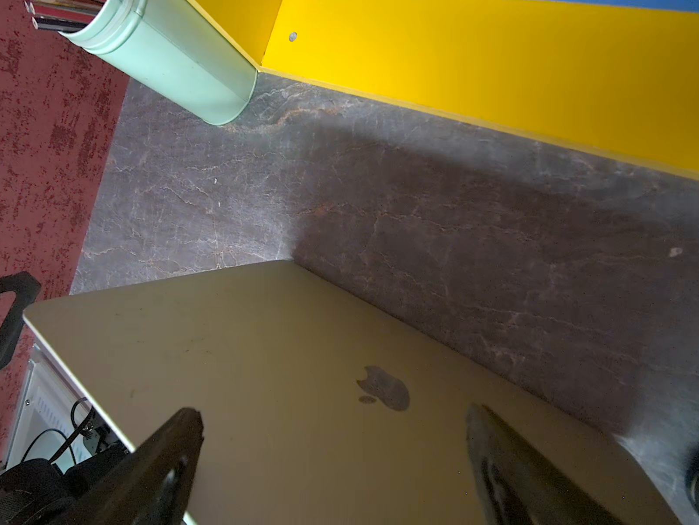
Estimate depth: pixel (440, 56). No need to be exact. Say it as you would aloud.
Answer:
Ten inches.
Is pixel (541, 289) out past 20 inches from the camera? (yes/no)
Answer:
No.
Please report the distance between the lens and pixel (584, 308). No need to be exact. Say it as you would aloud.
Answer:
Nine inches.
Give an estimate of the distance between pixel (489, 59) and pixel (231, 99). No need to be exact. Say it as you would aloud.
Answer:
Ten inches.
Is pixel (231, 99) nearer the camera than pixel (489, 59), or is it the reverse?
Answer:
Pixel (489, 59).
Which is at a greater distance from the camera, pixel (144, 107) or pixel (311, 271)?
Answer:
Pixel (144, 107).
Pixel (144, 107) is how far from pixel (584, 308)? No need to be exact. Say it as you would aloud.
Answer:
Twenty-two inches.
